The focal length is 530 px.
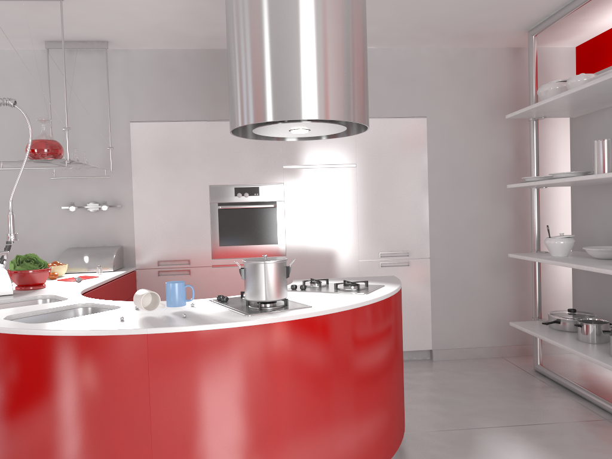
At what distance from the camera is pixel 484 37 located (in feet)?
13.6

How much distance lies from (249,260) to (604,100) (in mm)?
2562

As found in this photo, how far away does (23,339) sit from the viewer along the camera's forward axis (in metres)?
1.94

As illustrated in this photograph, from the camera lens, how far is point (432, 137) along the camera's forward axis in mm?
4394

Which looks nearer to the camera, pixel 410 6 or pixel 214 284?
pixel 410 6

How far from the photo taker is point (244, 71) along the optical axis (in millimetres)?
2229

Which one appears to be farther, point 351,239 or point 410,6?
point 351,239

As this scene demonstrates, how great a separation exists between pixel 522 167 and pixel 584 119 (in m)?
0.67

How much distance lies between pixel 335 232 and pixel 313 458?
242 cm

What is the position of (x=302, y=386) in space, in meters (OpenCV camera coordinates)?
(-0.01, 0.62, 2.07)

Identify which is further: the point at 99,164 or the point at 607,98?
the point at 99,164

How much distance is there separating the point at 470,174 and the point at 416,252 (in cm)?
80

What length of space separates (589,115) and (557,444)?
233 centimetres

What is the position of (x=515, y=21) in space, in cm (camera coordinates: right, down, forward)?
(150, -149, 380)

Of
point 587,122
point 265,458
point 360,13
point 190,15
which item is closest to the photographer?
point 265,458

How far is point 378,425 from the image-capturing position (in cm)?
239

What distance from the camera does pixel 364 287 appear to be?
2.63m

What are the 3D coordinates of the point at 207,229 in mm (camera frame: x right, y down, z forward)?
(-790, 2, 4259)

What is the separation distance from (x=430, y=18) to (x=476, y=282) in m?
2.14

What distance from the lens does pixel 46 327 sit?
1.94 m

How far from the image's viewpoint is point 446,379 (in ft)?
13.0

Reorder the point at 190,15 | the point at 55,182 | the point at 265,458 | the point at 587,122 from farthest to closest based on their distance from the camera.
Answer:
the point at 55,182 → the point at 587,122 → the point at 190,15 → the point at 265,458

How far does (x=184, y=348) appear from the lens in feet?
6.24
